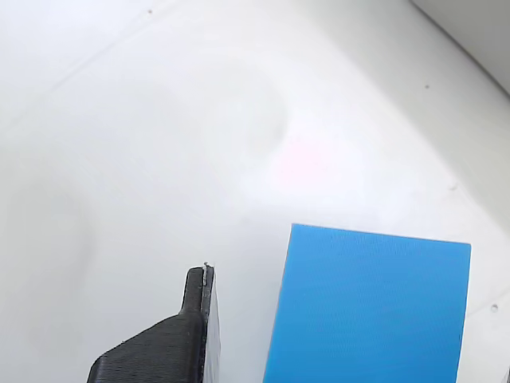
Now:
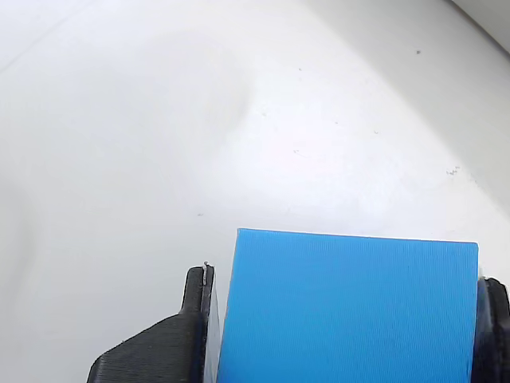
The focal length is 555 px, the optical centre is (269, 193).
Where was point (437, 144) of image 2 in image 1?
[440, 165]
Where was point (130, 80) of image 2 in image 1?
[178, 102]
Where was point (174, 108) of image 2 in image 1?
[219, 128]
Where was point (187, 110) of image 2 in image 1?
[230, 130]
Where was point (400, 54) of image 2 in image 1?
[411, 87]
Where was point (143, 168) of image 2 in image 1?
[192, 179]
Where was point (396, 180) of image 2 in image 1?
[405, 194]
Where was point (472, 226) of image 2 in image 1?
[468, 233]
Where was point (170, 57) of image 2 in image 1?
[213, 82]
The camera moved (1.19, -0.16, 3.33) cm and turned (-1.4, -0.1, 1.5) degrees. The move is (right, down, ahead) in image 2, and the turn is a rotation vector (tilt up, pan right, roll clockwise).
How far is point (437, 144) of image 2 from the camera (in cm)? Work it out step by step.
In image 1: (440, 165)
Lens distortion: too large to triangulate
Estimated depth ~ 16.8 cm
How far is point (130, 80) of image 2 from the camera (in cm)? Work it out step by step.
In image 1: (178, 102)
Lens distortion: too large to triangulate
Estimated depth ~ 18.8 cm
